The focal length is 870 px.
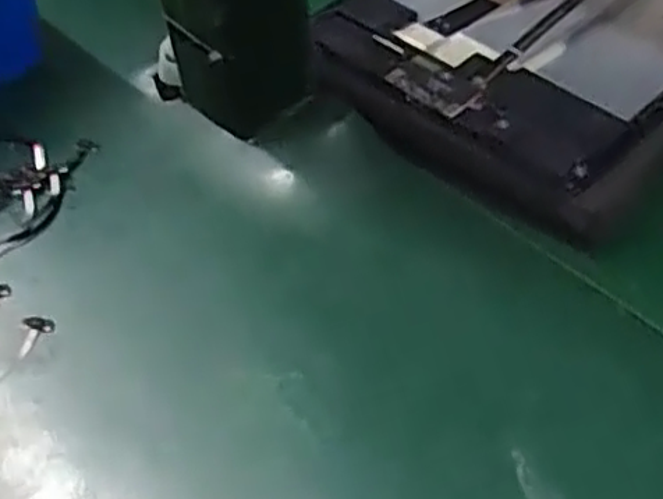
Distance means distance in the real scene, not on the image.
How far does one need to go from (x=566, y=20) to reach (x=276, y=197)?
149mm

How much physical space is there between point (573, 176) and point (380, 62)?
0.097m

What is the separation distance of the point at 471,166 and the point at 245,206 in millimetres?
89

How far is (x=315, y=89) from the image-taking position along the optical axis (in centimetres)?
36.7

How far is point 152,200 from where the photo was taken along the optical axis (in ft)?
1.156

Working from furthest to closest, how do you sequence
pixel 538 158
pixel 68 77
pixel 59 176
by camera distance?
pixel 68 77 → pixel 59 176 → pixel 538 158

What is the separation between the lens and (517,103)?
343 millimetres

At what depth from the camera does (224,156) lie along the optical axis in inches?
14.17

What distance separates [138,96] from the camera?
39.2 centimetres

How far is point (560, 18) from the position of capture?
1.209 feet

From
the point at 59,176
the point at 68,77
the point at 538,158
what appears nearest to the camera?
the point at 538,158

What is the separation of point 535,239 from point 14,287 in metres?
0.191

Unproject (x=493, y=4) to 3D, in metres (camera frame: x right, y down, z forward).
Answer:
(0.072, -0.109, 0.382)

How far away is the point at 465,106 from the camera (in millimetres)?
338

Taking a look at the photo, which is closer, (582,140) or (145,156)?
(582,140)

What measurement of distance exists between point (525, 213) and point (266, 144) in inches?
4.37

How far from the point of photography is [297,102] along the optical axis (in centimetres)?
36.9

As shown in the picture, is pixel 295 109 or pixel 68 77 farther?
pixel 68 77

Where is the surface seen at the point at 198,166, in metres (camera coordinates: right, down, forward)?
(-0.054, -0.034, 0.359)

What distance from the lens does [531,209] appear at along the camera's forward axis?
31.8 cm

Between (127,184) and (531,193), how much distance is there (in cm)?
16.0

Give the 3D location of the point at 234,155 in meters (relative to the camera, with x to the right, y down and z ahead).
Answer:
(-0.039, -0.039, 0.359)

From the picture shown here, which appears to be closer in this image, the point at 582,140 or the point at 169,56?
the point at 582,140
